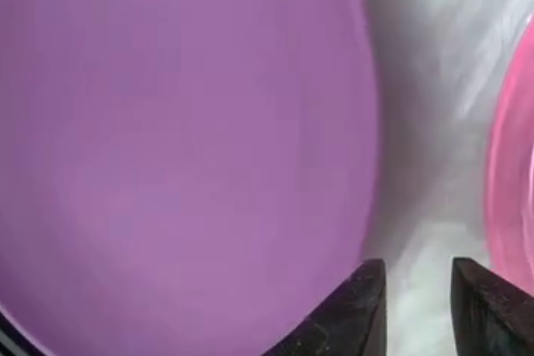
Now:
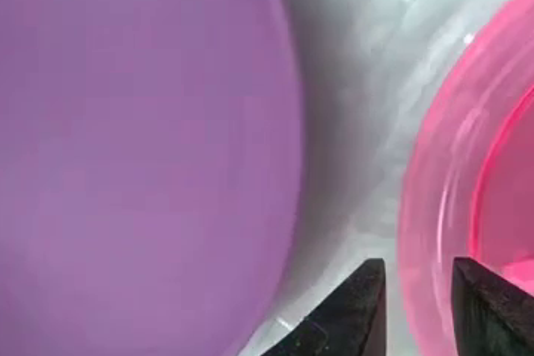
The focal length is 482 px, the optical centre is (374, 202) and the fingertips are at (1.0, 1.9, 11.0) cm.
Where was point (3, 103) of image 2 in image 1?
[88, 105]
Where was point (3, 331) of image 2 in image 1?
[103, 325]
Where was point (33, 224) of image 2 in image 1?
[122, 222]
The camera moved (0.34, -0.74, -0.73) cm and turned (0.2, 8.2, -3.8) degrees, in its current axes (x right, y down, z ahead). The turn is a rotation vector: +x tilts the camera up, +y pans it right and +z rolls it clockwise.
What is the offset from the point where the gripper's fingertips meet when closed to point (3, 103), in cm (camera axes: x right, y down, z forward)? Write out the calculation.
Same point in image 1: (88, 105)
Lens distortion: small
With the camera's turn undone = (88, 105) rotated by (-0.2, -8.2, 3.8) degrees = (-6, 74)
Parallax in y = 74 - 103 = -29 px
Pixels from centre = 74 - 202 = -128 px
Depth = (focal length * move down - pixels from centre * move ahead) / parallax = (482 * (-0.74) - (-128) * (-0.73)) / (-29) = (-356.68 - 93.44) / (-29) = -450.12 / (-29) = 15.5 cm
Right of the camera ≈ -12.1 cm
Down from the camera ≈ -3.2 cm
From the fingertips = (right, down, depth) - fingertips = (-12.1, -3.2, 15.5) - (1.0, 1.9, 11.0) = (-13.1, -5.1, 4.5) cm
Would closing now pinch that exact spot? no
